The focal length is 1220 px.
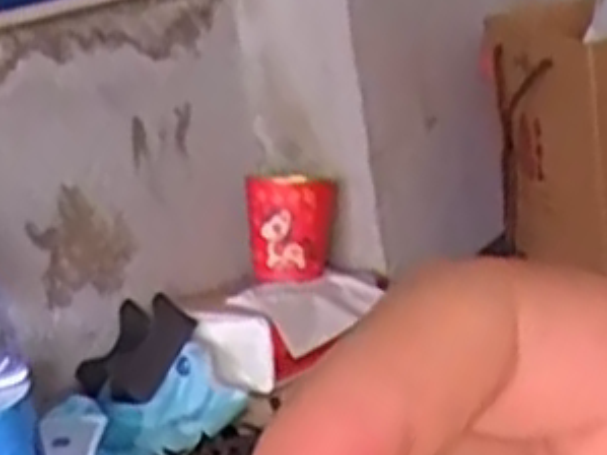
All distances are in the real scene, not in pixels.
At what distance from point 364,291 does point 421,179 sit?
0.481 ft

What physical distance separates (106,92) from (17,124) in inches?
3.18

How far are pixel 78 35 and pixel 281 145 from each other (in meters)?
0.206

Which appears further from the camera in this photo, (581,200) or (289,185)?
(289,185)

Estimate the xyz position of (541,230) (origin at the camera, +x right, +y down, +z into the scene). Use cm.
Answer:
(16.3, 0.2, 82.9)

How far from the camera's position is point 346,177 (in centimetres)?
92.7

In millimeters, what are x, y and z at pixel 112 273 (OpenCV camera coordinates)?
(-127, 31, 829)

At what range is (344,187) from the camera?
0.932m

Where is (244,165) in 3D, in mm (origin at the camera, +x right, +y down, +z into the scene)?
(-45, -48, 955)

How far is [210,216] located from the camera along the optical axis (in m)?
0.913

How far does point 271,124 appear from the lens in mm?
957

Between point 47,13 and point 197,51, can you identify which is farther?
point 197,51

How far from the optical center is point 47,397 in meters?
0.795

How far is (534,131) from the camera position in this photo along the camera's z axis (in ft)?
2.686

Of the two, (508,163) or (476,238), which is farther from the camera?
(476,238)

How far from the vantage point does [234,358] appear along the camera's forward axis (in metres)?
0.826

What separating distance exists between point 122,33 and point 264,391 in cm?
25.9

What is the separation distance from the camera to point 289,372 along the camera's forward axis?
816 millimetres

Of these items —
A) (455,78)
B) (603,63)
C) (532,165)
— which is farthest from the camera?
(455,78)

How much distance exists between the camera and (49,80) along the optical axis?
0.785 meters

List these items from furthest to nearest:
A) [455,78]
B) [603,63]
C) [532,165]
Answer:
[455,78], [532,165], [603,63]

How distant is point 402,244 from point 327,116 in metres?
0.117

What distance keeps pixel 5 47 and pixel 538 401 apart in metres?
0.675
